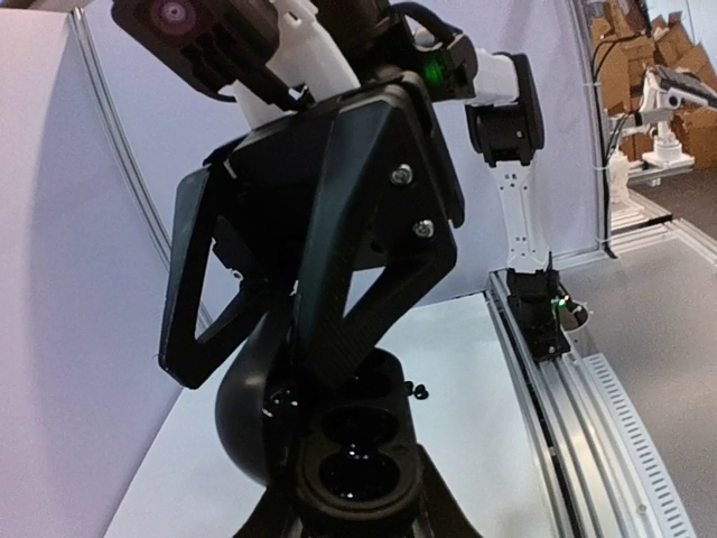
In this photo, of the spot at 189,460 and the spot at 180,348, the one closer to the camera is the spot at 180,348.
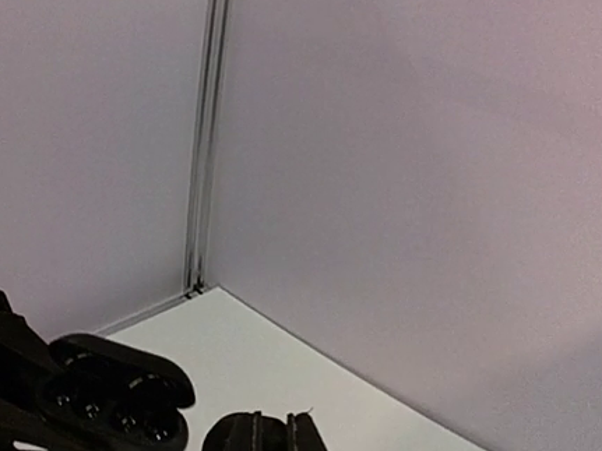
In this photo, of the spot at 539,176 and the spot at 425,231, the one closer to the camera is the spot at 539,176.
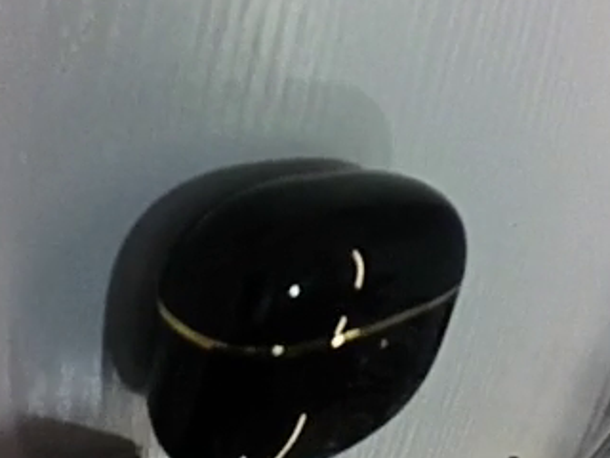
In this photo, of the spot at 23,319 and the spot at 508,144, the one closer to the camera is the spot at 23,319.
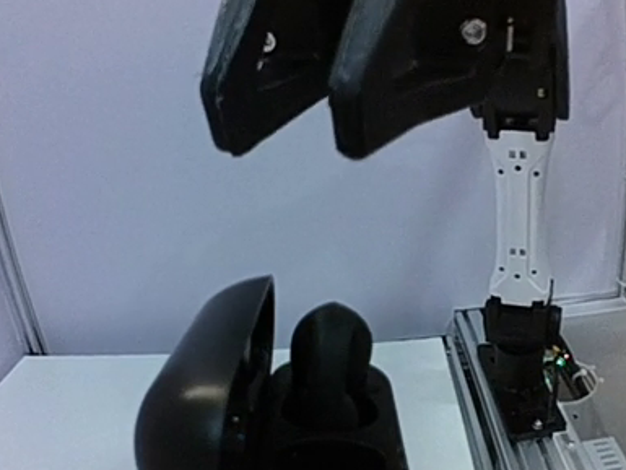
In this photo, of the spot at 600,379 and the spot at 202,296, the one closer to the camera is the spot at 600,379.
